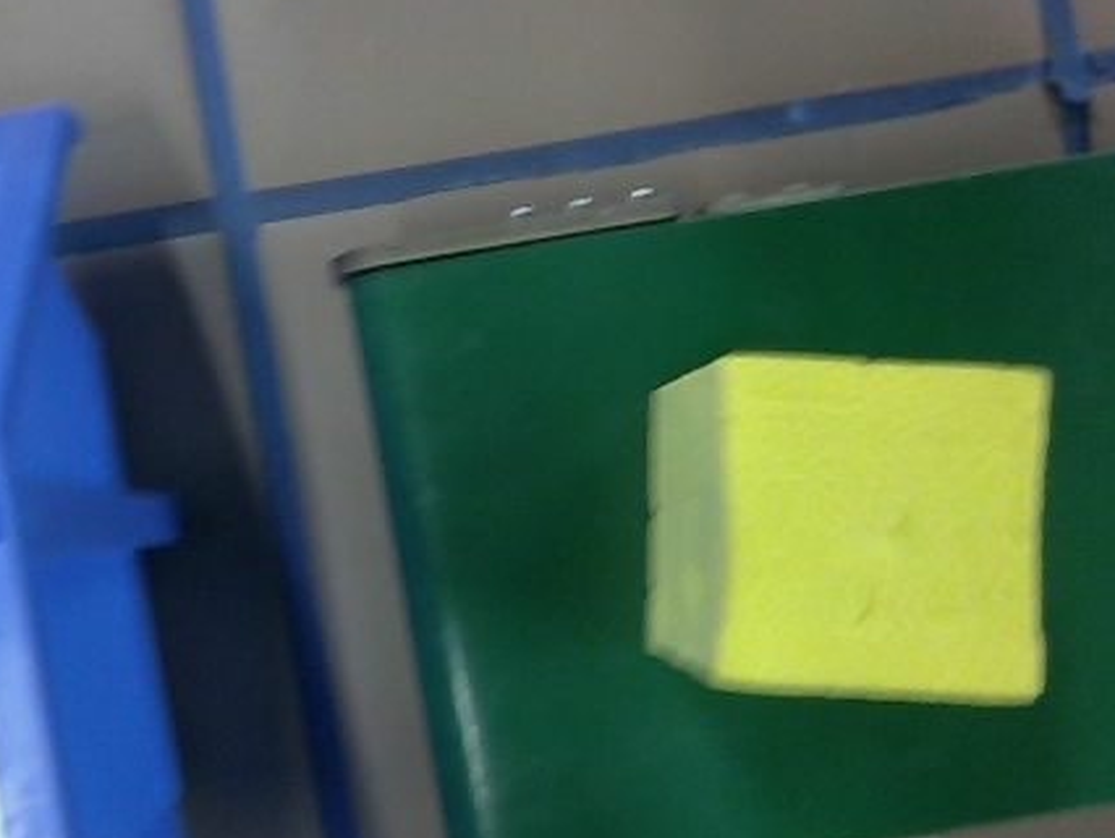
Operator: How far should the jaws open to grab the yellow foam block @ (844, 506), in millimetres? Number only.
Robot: 78
